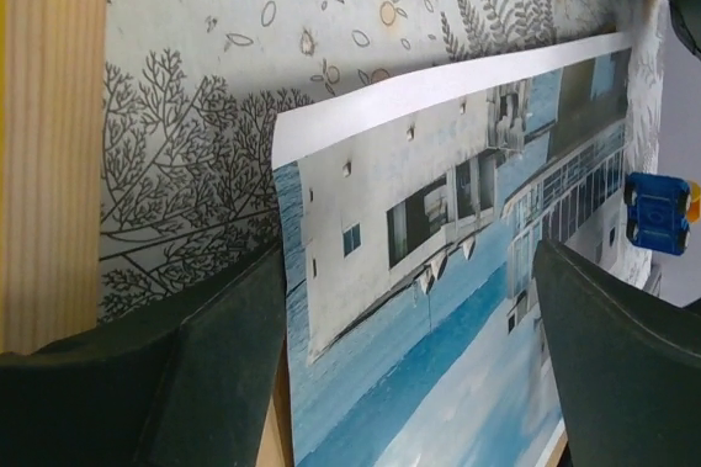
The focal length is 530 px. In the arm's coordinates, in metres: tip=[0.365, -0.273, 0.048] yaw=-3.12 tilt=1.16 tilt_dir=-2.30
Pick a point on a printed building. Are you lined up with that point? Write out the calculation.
Printed building: at (397, 185)
Going straight down, the gripper lands at: (339, 231)
Gap right in the image: about 0.031 m
Gap up in the image: about 0.010 m
Image right, in the arm's axes = (cos(yaw), sin(yaw)) = (cos(-3.12), sin(-3.12)) = (-1.000, -0.022)
Image up, in the arm's axes = (-sin(yaw), cos(yaw)) = (0.022, -1.000)
Move = gap right * image right + gap up * image up = 0.031 * (-1.000, -0.022) + 0.010 * (0.022, -1.000) = (-0.031, -0.011) m
New position = tip + move = (0.365, -0.273) + (-0.031, -0.011) = (0.334, -0.284) m
Length of the move = sqrt((-0.031)^2 + (-0.011)^2) = 0.033 m
Lined up (within 0.02 m)? 0.033 >= 0.02, so no
